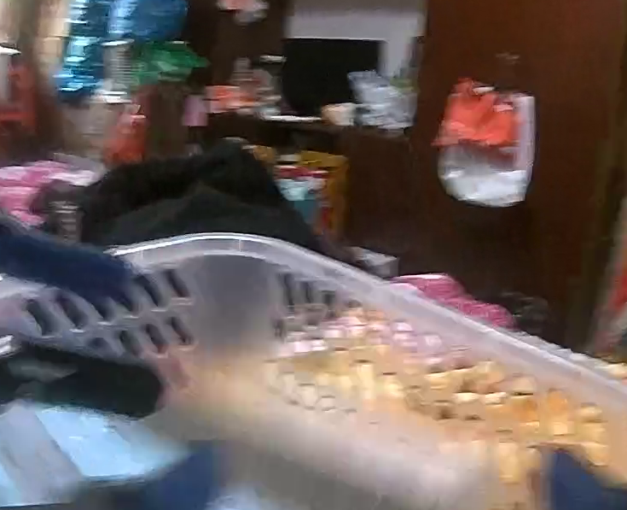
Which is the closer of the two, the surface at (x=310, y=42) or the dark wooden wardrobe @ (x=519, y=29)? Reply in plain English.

Comparing the surface at (x=310, y=42) and the dark wooden wardrobe @ (x=519, y=29), the smaller distance from the camera belongs to the dark wooden wardrobe @ (x=519, y=29).

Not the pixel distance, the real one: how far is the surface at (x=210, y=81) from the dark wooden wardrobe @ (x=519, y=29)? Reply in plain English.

In the real scene, the surface at (x=210, y=81) and the dark wooden wardrobe @ (x=519, y=29) are separated by 1.64 metres, point to point.

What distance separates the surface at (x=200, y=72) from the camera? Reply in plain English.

Judging by eye, the surface at (x=200, y=72) is 3.19 metres from the camera.

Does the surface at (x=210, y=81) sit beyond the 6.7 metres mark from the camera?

no

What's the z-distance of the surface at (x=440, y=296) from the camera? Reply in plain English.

From the lens, the surface at (x=440, y=296) is about 1.28 metres away.

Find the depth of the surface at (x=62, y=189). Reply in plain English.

Judging by eye, the surface at (x=62, y=189) is 1.68 metres from the camera.

